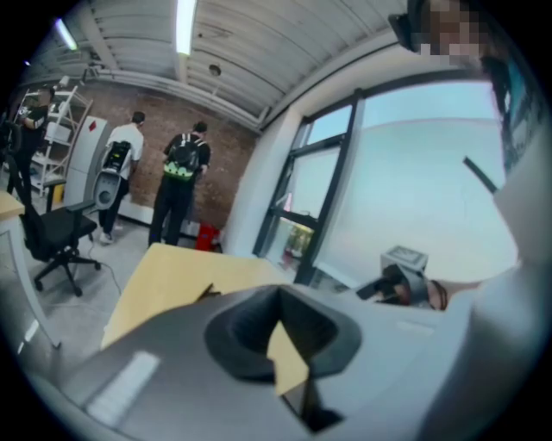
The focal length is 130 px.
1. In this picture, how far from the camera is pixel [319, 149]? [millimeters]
~1355 mm.
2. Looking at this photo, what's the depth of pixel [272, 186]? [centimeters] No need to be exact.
~180 cm.
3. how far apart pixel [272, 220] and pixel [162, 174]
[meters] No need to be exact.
~2.22 m.
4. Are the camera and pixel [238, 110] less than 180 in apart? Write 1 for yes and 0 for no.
1
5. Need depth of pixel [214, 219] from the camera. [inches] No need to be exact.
~101 in.
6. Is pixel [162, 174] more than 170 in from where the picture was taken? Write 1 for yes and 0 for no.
0
